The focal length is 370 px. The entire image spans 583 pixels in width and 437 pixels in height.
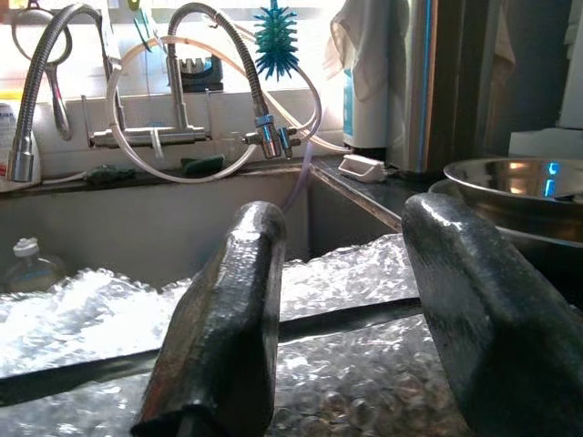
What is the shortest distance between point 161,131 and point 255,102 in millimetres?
199

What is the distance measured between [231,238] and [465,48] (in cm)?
45.9

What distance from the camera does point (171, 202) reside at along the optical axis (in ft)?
1.940

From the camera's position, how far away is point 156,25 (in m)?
0.549

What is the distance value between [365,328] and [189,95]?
1.788ft

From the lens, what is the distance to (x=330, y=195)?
0.511 m

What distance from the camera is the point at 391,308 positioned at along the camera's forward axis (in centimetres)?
15.2

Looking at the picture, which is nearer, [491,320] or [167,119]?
[491,320]

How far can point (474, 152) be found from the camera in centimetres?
46.2

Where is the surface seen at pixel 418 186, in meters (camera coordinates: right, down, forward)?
(0.149, -0.032, 0.440)

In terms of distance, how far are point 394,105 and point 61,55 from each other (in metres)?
0.510

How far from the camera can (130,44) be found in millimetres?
555

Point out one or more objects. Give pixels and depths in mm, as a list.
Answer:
- bubble wrap (364, 364): 135 mm

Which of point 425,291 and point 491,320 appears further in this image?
point 425,291

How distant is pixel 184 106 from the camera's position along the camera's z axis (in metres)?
0.583

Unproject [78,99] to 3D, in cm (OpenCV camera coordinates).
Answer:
(-34.4, -18.1, 58.6)

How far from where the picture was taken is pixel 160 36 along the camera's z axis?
53.9 centimetres

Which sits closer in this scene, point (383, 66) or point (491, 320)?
point (491, 320)
